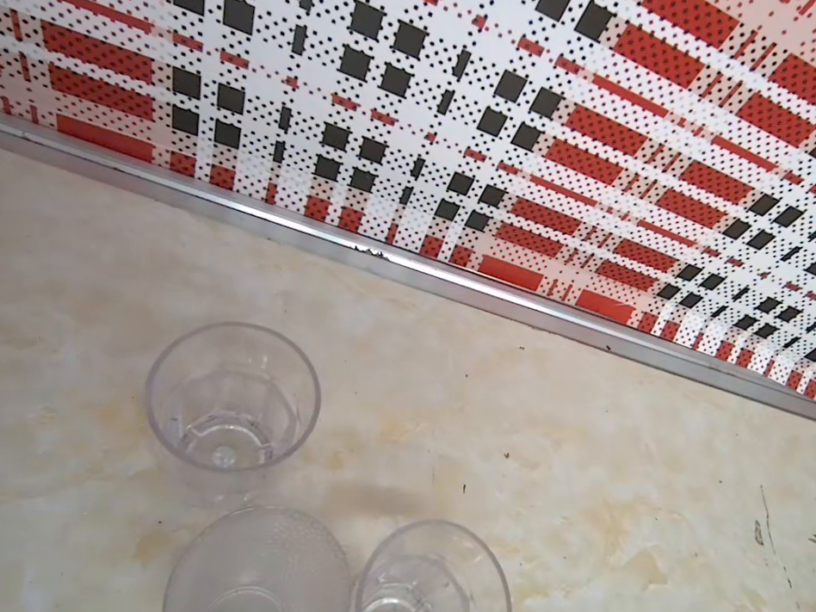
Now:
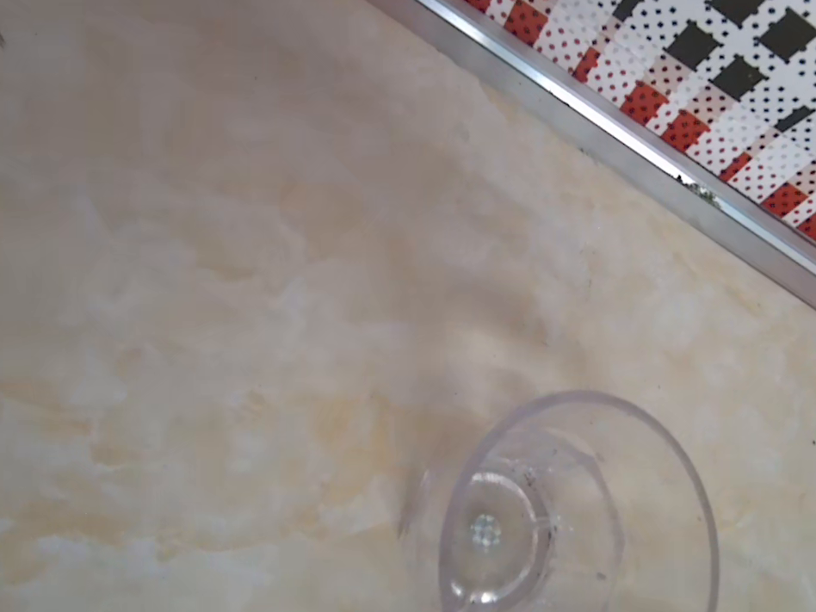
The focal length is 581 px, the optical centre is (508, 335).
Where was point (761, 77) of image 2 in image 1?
[373, 176]
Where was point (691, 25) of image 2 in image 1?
[319, 156]
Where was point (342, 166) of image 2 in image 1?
[96, 274]
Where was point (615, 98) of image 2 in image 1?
[297, 209]
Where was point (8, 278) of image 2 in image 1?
out of view
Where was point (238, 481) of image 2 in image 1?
[43, 457]
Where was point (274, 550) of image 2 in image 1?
[74, 492]
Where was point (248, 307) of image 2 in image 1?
[38, 360]
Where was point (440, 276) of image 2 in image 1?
[175, 323]
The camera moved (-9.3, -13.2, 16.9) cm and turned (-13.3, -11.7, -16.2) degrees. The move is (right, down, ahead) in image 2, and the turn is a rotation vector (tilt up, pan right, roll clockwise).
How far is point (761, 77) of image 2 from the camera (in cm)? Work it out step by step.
In image 1: (373, 176)
Lens distortion: small, but non-square pixels can throw off triangulation
Estimated depth ≈ 30.4 cm
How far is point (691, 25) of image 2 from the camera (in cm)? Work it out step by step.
In image 1: (319, 156)
Lens distortion: small, but non-square pixels can throw off triangulation
Estimated depth ≈ 29.2 cm
